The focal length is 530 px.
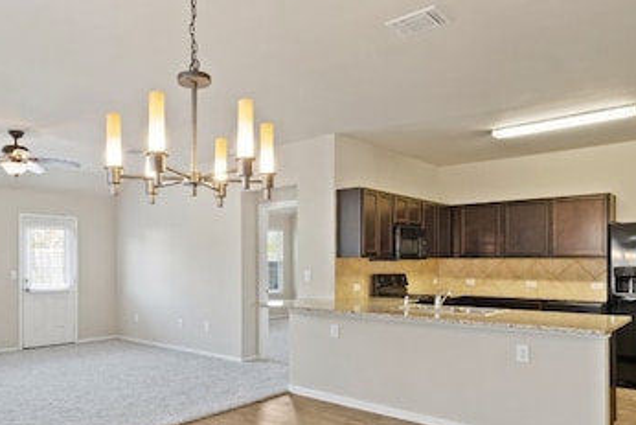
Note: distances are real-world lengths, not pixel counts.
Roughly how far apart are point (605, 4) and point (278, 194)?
4397 mm

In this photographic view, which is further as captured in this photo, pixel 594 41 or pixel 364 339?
pixel 364 339

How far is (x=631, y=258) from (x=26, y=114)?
6.10 m

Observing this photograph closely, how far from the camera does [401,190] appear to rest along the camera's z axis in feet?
22.7

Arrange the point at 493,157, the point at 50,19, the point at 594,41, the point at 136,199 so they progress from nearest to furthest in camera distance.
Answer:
the point at 50,19, the point at 594,41, the point at 493,157, the point at 136,199

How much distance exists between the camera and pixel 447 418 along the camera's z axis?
13.8 ft

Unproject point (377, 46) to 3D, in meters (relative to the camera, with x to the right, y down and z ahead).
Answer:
(0.35, -1.04, 3.62)

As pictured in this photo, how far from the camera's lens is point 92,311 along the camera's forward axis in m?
8.38

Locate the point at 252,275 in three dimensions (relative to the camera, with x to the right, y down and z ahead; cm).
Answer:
(-91, 87, 707)

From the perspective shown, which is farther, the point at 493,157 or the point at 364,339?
the point at 493,157

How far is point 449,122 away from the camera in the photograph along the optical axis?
542 centimetres

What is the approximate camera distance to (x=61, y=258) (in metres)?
8.16

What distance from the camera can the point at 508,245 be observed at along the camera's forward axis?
6979 millimetres

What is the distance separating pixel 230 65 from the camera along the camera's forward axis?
3.78 m

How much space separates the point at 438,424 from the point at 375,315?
3.31 ft

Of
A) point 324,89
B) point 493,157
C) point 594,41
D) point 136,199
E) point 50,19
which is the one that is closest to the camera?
point 50,19

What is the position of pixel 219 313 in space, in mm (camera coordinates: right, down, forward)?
(-1390, 1420, 7116)

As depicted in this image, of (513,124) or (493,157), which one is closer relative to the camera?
(513,124)

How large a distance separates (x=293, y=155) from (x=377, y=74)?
7.49ft

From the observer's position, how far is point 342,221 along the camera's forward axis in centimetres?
580

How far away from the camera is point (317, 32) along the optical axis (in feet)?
11.0

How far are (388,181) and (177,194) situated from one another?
10.3 feet

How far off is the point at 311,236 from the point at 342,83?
2174 mm
